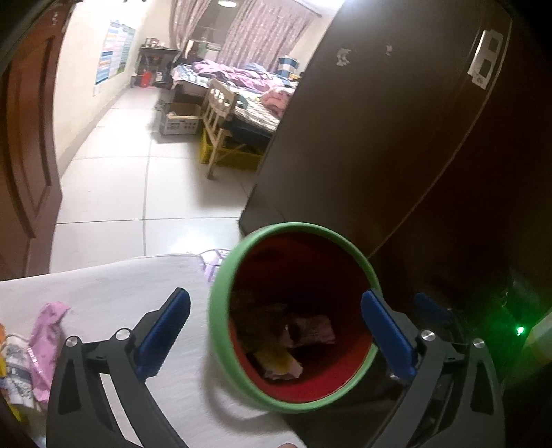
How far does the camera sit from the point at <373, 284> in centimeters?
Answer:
28.3
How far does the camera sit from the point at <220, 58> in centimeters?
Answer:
265.4
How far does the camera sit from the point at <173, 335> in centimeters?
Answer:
8.3
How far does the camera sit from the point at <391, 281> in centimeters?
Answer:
29.2
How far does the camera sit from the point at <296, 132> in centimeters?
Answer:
63.8
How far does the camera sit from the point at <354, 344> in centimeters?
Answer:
27.6
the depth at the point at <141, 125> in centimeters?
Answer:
136.7
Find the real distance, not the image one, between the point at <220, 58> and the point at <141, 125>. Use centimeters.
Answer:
244.0
